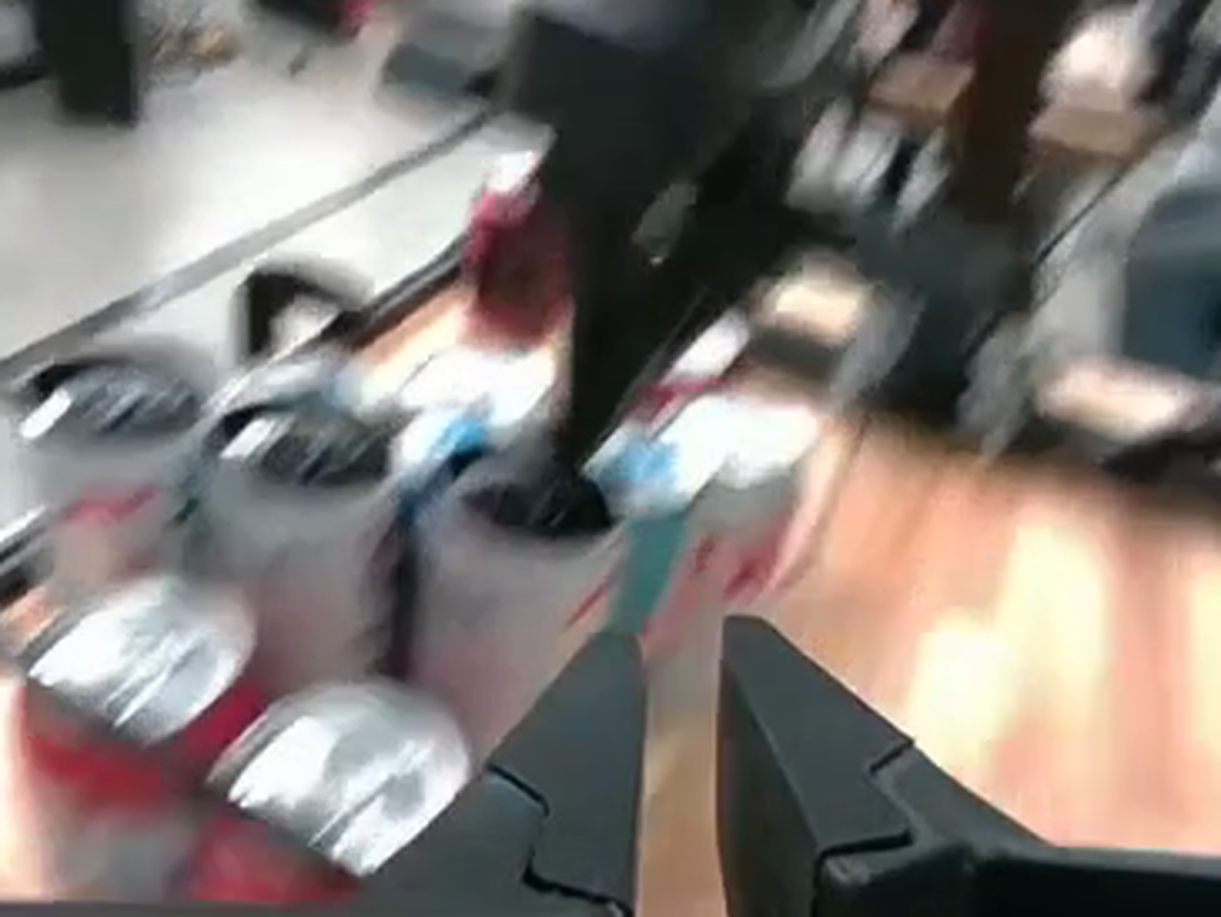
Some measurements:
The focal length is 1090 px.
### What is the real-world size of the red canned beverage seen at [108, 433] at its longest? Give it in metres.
Approx. 0.070 meters.

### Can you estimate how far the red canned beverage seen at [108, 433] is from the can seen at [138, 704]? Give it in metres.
Approx. 0.080 meters.

